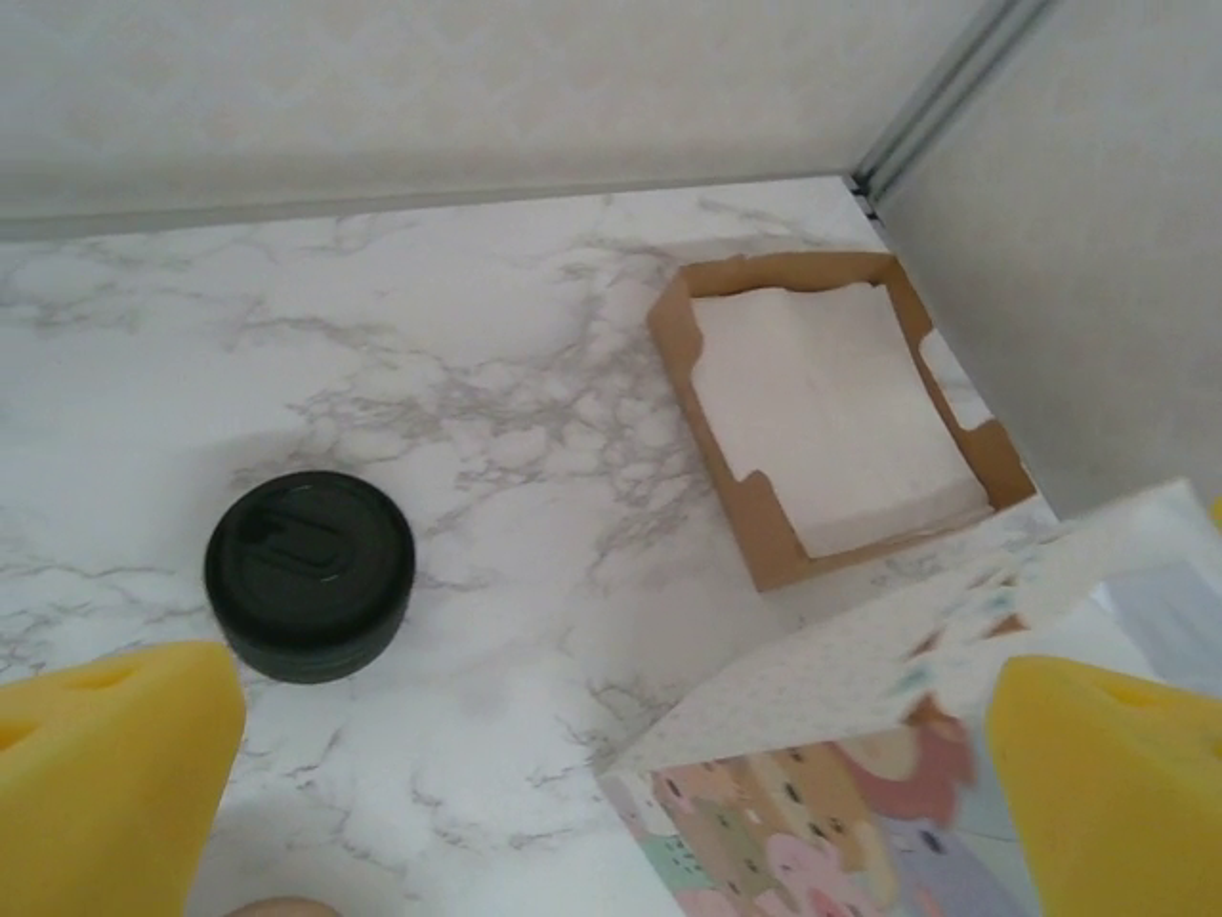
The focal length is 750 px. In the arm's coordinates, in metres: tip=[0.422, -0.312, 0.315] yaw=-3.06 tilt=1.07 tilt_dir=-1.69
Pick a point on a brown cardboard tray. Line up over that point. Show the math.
Brown cardboard tray: pixel (673, 346)
Spot straight below the gripper: (389, 821)
Gap right in the image ≈ 0.136 m
Gap up in the image ≈ 0.286 m
Image right, in the arm's axes = (cos(yaw), sin(yaw)) = (cos(-3.06), sin(-3.06)) = (-0.997, -0.082)
Image up, in the arm's axes = (-sin(yaw), cos(yaw)) = (0.082, -0.997)
Move = gap right × image right + gap up × image up = 0.136 × (-0.997, -0.082) + 0.286 × (0.082, -0.997) = (-0.112, -0.296) m
Goal = tip + move = (0.422, -0.312) + (-0.112, -0.296) = (0.310, -0.608) m
Length of the move = √((-0.112)² + (-0.296)²) = 0.316 m
Already lined up (within 0.02 m)? 0.316 ≥ 0.02, so no
